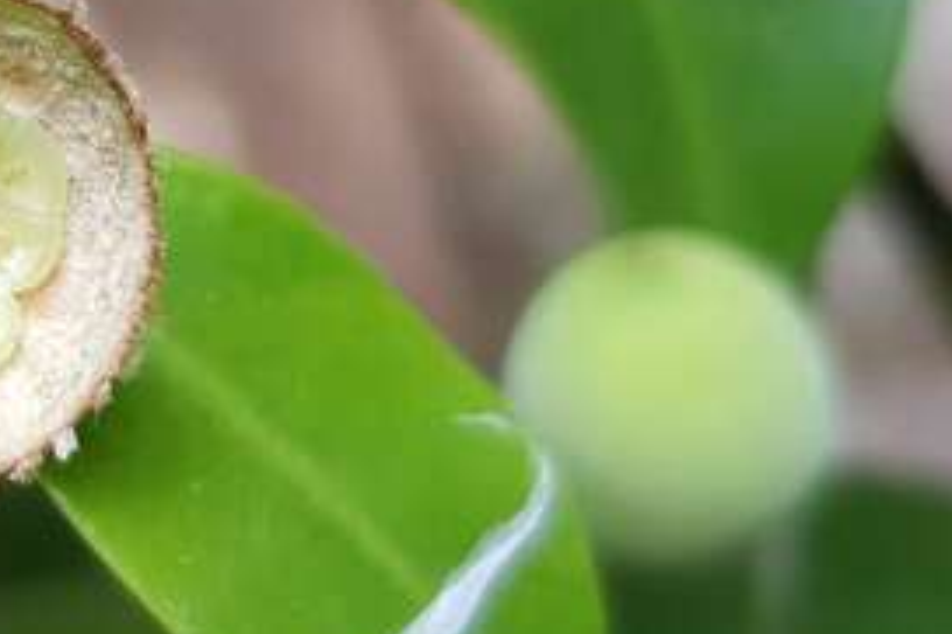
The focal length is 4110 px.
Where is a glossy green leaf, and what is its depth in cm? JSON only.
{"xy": [344, 530], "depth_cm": 14.3}
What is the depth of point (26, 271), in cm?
14.2
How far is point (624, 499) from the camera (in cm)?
16.0
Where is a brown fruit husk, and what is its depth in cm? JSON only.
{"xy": [54, 317], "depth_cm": 14.0}
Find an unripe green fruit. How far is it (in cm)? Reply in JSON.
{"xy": [673, 390], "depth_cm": 15.7}
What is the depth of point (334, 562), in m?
0.142
